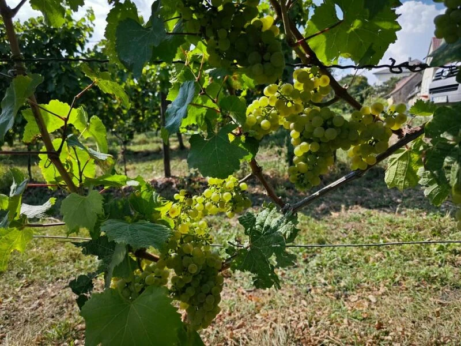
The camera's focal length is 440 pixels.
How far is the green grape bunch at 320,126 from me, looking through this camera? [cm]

The green grape bunch at 320,126 appears at a camera distance of 64.5 centimetres.

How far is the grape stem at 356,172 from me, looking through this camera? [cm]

The grape stem at 356,172 appears at a camera distance of 68.8 centimetres.

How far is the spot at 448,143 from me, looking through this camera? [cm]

The spot at 448,143 appears at a camera distance of 57.0 centimetres.

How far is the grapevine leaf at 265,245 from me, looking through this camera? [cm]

The grapevine leaf at 265,245 appears at a camera distance of 72.5 centimetres.

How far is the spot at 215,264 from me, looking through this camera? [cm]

The spot at 215,264 appears at a camera distance of 71.1 centimetres.

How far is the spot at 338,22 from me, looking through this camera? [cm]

The spot at 338,22 appears at a camera distance of 66.5 centimetres.

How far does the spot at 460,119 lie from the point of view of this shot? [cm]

The spot at 460,119 lies at roughly 56.8 centimetres from the camera.

